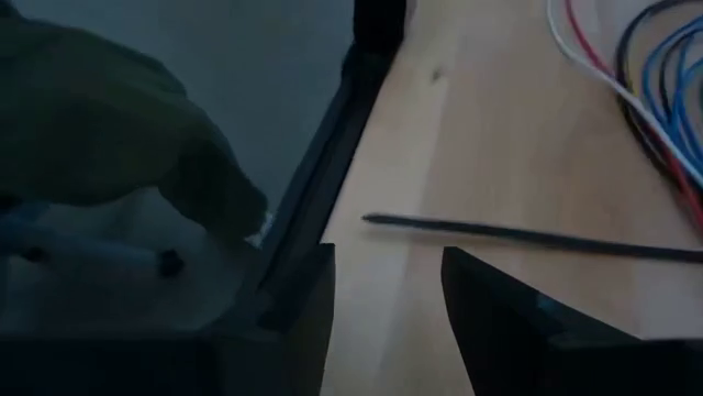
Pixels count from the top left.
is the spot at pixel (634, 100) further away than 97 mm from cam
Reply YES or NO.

YES

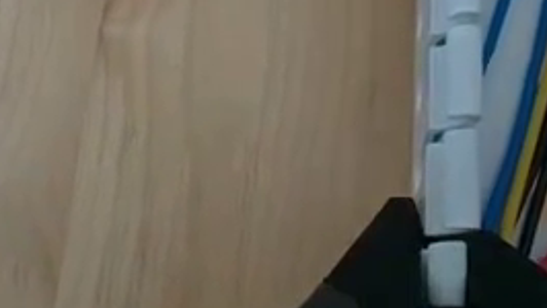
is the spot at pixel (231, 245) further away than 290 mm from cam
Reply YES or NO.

NO

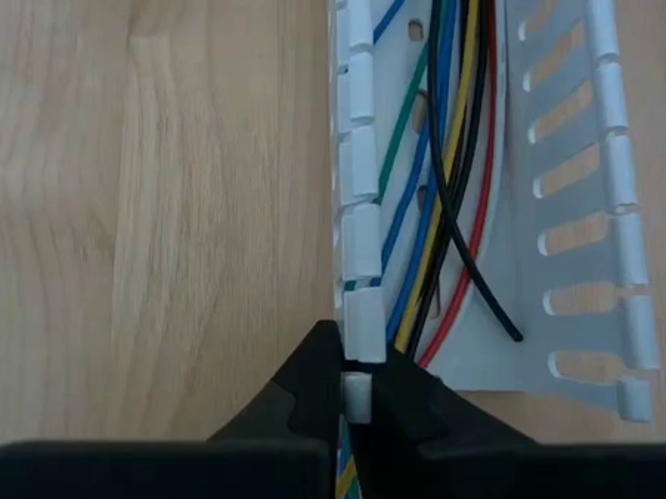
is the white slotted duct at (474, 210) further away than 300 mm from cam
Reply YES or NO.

NO

